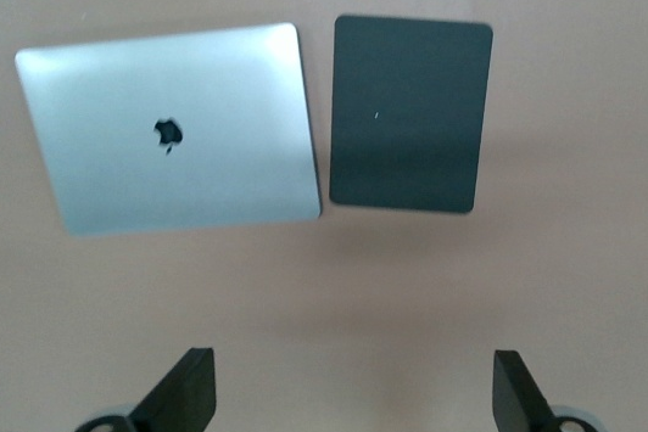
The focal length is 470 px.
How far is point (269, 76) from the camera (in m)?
0.490
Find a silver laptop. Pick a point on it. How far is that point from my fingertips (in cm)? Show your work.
Where the fingertips would meet: pixel (355, 361), depth: about 16.4 cm
Silver laptop: pixel (168, 132), depth: about 51.0 cm
Forward = object depth - fingertip depth = 51.0 - 16.4 = 34.6 cm
Right of the fingertips: about -22.4 cm
Down from the fingertips: about -11.8 cm
Total distance = sqrt(forward^2 + right^2 + down^2) = sqrt(34.6^2 + (-22.4)^2 + (-11.8)^2) = 42.9 cm
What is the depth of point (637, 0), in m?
0.467
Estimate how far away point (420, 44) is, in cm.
48.6
